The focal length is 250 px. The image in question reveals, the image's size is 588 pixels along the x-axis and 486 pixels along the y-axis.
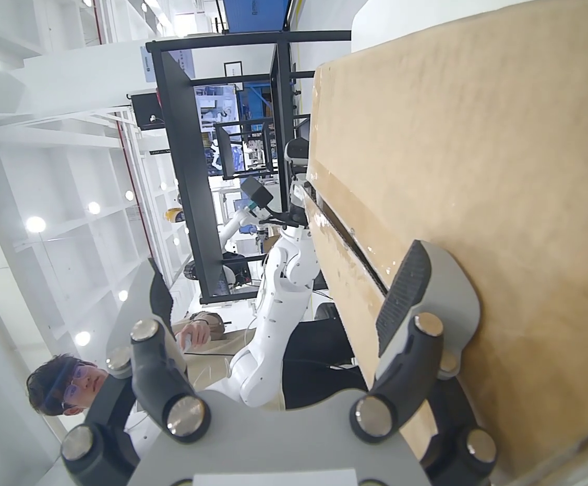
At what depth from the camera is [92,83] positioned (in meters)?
3.316

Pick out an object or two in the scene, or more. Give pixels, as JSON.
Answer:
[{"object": "box", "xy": [488, 140]}]

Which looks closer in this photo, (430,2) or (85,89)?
(430,2)

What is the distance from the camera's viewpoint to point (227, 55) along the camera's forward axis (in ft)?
11.221

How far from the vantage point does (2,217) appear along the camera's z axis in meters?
2.938

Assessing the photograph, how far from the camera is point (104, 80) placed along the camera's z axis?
3.325 meters

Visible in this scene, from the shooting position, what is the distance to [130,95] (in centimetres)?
349.2

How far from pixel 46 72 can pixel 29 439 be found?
4743 millimetres

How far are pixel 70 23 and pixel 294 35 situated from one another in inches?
214.96

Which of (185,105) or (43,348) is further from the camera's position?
(43,348)

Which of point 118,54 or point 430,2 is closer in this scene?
point 430,2

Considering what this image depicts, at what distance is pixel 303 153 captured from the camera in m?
0.488

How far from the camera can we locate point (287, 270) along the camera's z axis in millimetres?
513

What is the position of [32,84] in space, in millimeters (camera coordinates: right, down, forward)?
(-3726, -2227, 3169)

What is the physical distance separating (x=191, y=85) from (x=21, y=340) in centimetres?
402.6

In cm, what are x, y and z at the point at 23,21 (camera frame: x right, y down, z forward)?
(-371.6, -303.9, 286.7)

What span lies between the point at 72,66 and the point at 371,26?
15.436 ft

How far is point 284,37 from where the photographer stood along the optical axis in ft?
2.140
